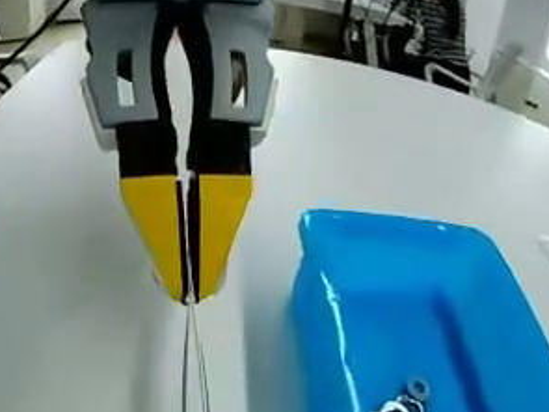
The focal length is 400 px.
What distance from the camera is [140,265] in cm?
20.6

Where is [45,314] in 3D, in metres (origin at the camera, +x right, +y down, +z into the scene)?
(-0.114, 0.052, 0.167)

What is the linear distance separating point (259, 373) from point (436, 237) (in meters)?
0.120

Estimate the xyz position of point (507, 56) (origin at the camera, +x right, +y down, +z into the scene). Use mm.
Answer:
(1323, -866, 1809)

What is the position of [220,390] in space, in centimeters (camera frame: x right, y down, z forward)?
(-2.2, 8.0, 15.8)

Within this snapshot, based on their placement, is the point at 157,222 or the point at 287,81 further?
the point at 287,81

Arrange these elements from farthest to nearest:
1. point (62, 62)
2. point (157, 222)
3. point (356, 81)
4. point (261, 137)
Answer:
1. point (356, 81)
2. point (62, 62)
3. point (261, 137)
4. point (157, 222)

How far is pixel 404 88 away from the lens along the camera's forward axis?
0.612 m

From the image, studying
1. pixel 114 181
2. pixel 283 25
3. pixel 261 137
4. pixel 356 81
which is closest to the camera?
pixel 261 137

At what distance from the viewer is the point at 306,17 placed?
250.9 centimetres

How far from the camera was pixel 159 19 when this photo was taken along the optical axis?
14.7cm

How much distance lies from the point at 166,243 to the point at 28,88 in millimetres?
392

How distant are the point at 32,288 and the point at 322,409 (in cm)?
15.9

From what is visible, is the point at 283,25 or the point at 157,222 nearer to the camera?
the point at 157,222

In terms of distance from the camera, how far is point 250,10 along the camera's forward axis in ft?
0.517

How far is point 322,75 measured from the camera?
0.560 metres

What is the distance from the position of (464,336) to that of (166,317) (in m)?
0.170

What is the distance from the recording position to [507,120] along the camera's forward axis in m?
0.671

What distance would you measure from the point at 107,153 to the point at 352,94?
1.136ft

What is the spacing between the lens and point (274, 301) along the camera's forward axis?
0.206 meters

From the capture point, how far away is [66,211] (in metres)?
0.230

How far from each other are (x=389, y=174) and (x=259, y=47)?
0.225 m

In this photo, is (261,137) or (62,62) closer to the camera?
(261,137)
